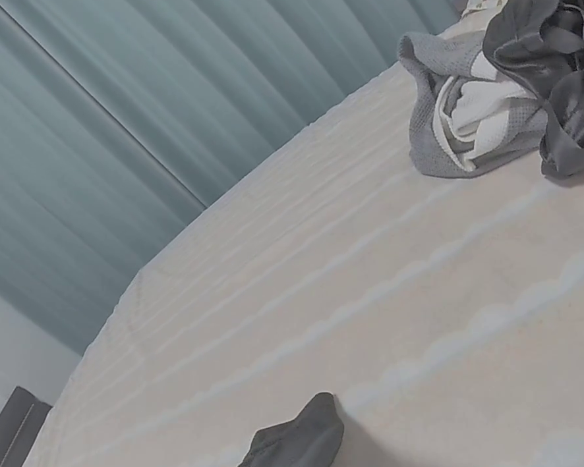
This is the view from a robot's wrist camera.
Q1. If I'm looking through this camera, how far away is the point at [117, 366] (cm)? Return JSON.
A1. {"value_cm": 59.9}

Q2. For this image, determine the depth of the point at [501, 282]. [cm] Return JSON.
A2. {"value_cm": 17.3}

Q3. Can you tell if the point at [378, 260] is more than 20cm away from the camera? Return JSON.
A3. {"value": true}

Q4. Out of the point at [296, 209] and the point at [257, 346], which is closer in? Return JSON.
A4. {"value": "point at [257, 346]"}

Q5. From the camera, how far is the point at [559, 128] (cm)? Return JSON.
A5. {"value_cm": 17.8}

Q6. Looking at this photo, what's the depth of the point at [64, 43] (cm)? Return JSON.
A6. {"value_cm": 128.1}

